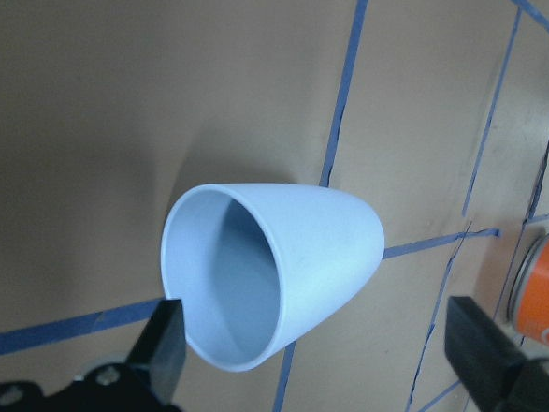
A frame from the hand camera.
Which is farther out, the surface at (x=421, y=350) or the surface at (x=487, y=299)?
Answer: the surface at (x=487, y=299)
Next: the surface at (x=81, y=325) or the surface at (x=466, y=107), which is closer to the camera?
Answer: the surface at (x=81, y=325)
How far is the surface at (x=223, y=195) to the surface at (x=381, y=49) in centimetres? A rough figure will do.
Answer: 15 centimetres
